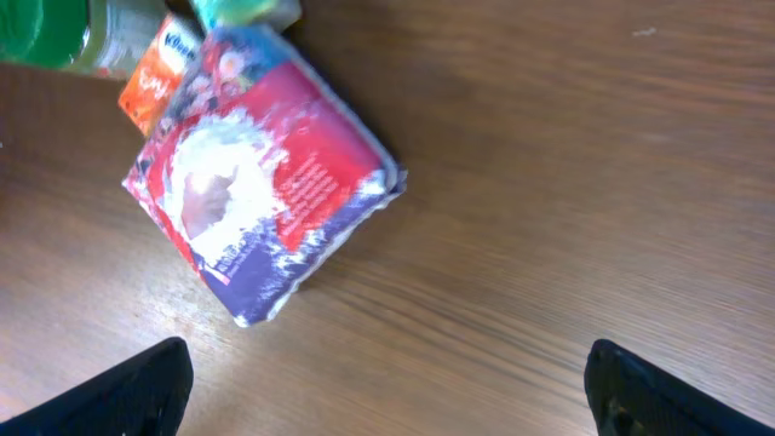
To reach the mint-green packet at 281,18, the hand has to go left.
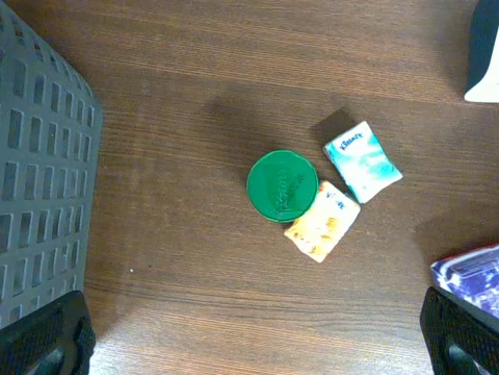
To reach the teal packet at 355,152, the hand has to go right.
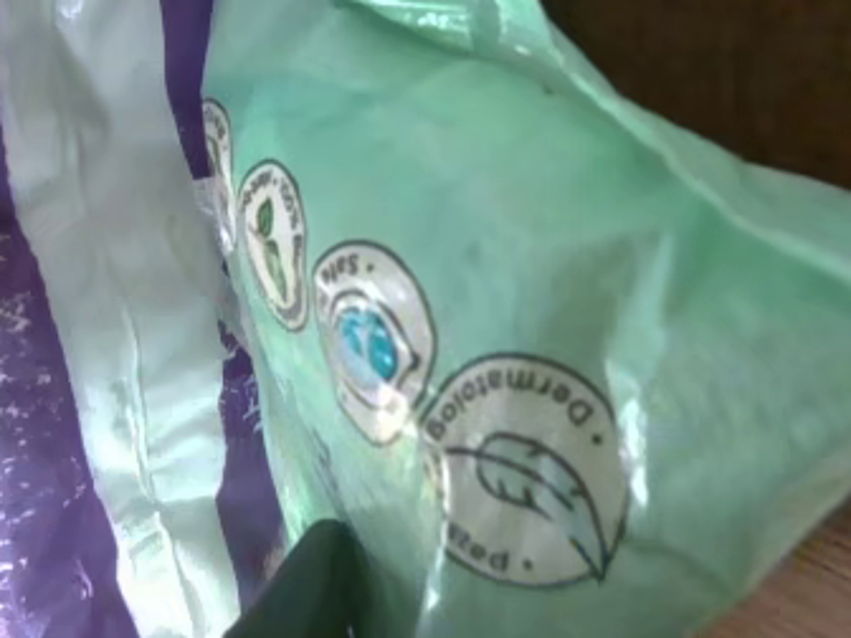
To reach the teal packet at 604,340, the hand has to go right.
